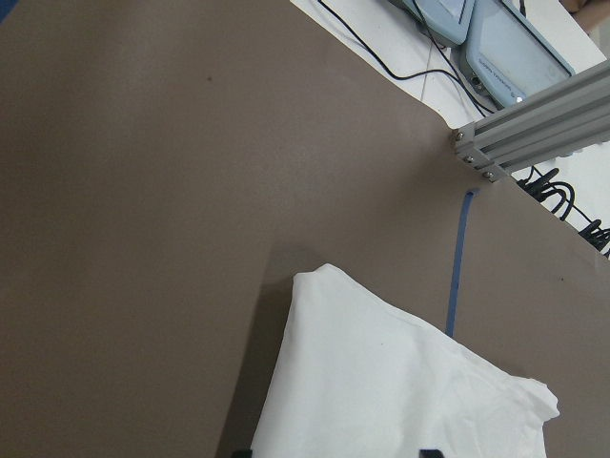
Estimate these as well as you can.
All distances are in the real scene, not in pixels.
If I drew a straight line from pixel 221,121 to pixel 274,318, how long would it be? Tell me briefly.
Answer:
144 millimetres
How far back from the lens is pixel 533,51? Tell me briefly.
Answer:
Maybe 805 millimetres.
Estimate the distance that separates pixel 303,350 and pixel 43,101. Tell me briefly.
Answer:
~219 millimetres
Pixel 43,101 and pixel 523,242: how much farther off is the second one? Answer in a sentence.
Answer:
I'd say 249 millimetres.
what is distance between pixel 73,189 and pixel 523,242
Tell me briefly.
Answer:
Approximately 455 millimetres.
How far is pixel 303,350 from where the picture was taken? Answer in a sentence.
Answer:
It's about 298 millimetres away.
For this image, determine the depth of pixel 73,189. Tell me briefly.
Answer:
Somewhere near 251 millimetres.
